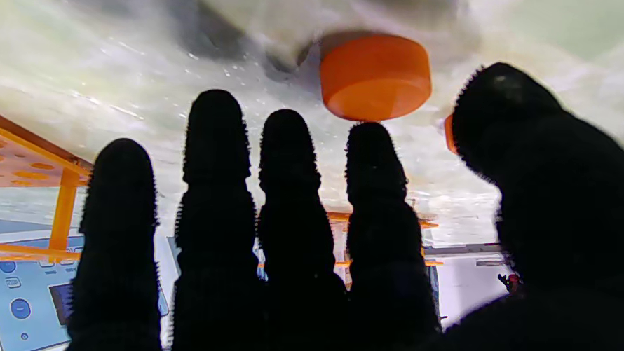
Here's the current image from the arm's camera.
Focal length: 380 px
| closer one (point 1,309, point 62,104) | point 62,104 |
| dist point 241,48 to point 418,152 | 13.1 centimetres |
| depth to point 418,152 | 21.2 centimetres |
| deeper of point 36,149 and point 241,48 | point 36,149 |
| 3D distance between point 422,179 and point 1,309 | 60.8 centimetres |
| point 422,179 z distance from camera | 27.6 centimetres |
| point 353,73 depth estimate | 10.9 centimetres |
